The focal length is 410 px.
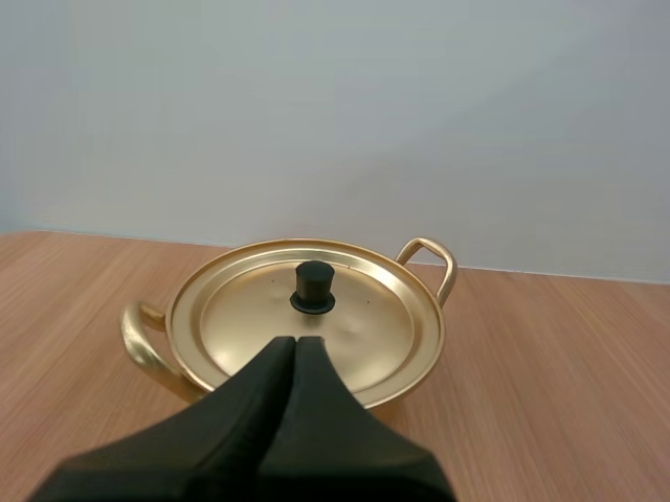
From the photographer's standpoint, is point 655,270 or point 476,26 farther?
point 655,270

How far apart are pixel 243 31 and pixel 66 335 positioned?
0.919 ft

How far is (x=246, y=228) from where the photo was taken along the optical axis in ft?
1.42

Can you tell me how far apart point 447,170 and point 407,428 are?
9.57 inches

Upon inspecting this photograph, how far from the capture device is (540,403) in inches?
11.49

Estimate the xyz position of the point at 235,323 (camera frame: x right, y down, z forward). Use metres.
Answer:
(-0.059, 0.040, 0.222)

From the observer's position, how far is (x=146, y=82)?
35.8 cm

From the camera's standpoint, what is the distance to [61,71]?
0.35 metres

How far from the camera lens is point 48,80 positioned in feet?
1.17

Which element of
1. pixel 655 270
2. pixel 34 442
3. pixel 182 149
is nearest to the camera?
pixel 34 442

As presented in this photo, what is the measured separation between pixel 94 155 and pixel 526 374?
0.44 metres

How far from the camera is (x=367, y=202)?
41.6cm

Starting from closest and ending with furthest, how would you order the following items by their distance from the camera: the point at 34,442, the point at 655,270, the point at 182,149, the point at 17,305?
the point at 34,442 < the point at 17,305 < the point at 182,149 < the point at 655,270

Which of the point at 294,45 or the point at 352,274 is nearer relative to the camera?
the point at 352,274

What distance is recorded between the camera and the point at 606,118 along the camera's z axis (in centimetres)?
37.0

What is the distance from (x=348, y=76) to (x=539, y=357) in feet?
0.94

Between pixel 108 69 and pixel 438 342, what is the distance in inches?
13.99

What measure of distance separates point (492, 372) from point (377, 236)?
0.598 feet

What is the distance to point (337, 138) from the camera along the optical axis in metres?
0.38

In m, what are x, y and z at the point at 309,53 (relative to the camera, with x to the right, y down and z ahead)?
(-0.028, -0.167, 0.345)

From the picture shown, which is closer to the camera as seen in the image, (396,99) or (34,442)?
(34,442)

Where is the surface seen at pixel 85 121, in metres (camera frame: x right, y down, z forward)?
(-0.240, -0.120, 0.377)

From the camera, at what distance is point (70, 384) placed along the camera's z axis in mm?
270
